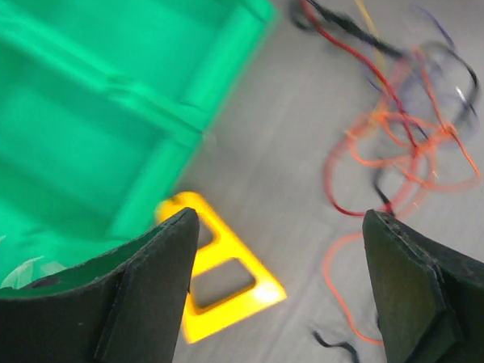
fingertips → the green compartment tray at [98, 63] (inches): 7
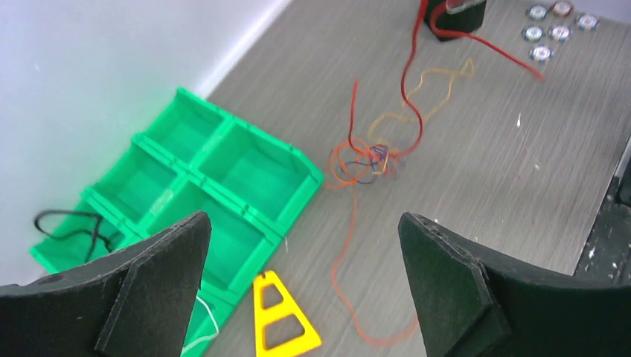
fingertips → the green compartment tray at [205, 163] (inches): 16
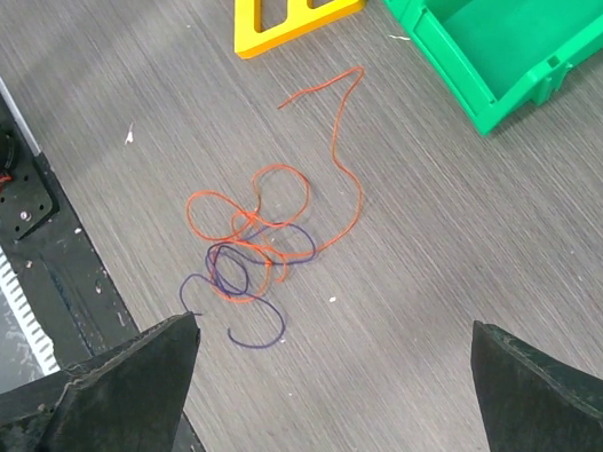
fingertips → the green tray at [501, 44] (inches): 14
